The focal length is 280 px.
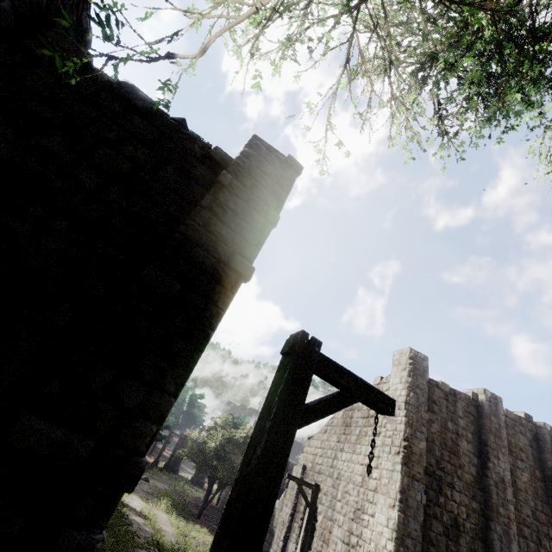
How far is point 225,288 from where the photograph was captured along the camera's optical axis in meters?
4.35

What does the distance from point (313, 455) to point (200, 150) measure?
68.4 feet

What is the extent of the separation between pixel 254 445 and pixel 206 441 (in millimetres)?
26818

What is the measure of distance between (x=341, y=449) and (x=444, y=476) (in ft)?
18.8

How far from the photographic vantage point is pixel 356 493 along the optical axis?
46.1 feet

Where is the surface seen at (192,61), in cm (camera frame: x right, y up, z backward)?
(-67, 174, -224)

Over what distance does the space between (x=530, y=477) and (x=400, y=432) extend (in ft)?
27.1

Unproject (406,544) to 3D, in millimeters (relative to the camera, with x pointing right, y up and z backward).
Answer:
(5101, -10487, -10773)

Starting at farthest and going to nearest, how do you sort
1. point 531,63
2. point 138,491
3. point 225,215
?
point 138,491
point 225,215
point 531,63

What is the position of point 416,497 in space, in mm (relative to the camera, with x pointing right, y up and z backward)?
(5943, -9381, -11703)

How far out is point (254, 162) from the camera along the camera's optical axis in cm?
560

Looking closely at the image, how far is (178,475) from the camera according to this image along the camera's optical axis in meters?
40.7

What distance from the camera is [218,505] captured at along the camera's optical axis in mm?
32219

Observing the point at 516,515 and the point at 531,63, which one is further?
the point at 516,515

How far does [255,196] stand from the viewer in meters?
5.32

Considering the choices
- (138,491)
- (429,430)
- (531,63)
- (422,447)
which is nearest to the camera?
(531,63)

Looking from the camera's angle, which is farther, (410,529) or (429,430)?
(429,430)

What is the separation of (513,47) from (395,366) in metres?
16.1

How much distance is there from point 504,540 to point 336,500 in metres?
7.35

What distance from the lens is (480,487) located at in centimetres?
1326

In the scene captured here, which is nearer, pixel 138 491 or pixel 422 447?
pixel 422 447

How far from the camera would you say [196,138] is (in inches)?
215

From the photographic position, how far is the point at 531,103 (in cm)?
179
